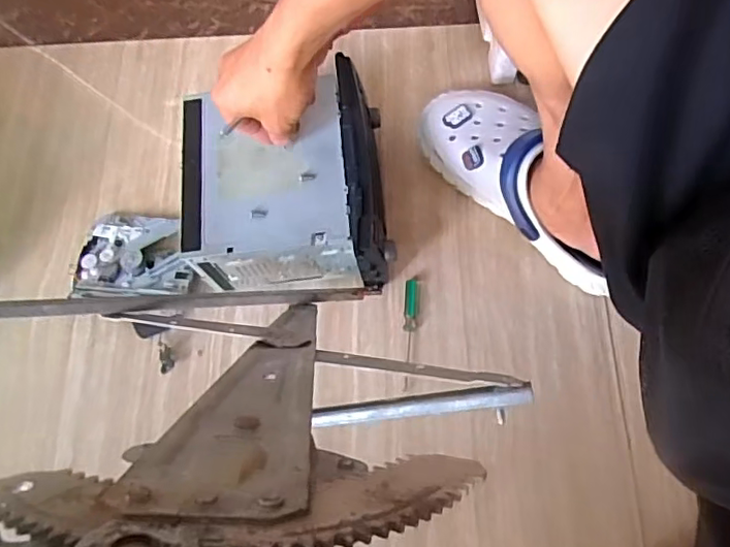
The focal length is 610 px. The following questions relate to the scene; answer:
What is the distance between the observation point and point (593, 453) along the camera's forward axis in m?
0.578

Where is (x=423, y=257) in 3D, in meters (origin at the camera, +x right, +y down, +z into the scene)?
(0.062, -0.017, 0.636)

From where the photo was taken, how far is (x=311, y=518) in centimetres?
19.0

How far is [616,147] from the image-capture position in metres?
0.369

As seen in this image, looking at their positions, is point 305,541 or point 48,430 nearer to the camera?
point 305,541

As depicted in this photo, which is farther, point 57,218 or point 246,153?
point 57,218

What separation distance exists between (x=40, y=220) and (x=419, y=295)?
41.9 cm

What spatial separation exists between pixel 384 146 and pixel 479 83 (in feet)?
0.451

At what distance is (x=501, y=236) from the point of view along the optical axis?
2.131 feet

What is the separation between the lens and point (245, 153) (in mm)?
559

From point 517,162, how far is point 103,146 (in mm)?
460

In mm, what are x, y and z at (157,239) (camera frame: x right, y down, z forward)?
(-219, -36, 643)

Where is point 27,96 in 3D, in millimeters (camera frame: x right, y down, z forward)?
(-397, -209, 714)

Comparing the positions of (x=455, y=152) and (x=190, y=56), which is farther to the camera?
(x=190, y=56)

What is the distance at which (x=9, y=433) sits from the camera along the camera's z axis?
2.046 ft

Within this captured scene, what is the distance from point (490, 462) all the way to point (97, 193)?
1.635 feet

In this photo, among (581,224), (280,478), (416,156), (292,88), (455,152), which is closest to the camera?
(280,478)

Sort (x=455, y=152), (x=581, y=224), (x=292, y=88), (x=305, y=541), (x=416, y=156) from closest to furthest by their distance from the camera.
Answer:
(x=305, y=541) → (x=292, y=88) → (x=581, y=224) → (x=455, y=152) → (x=416, y=156)

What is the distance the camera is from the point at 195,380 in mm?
599

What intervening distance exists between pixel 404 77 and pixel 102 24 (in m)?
0.375

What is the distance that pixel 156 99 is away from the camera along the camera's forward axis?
717mm

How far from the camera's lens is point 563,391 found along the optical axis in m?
0.603

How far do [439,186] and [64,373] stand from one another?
448 millimetres
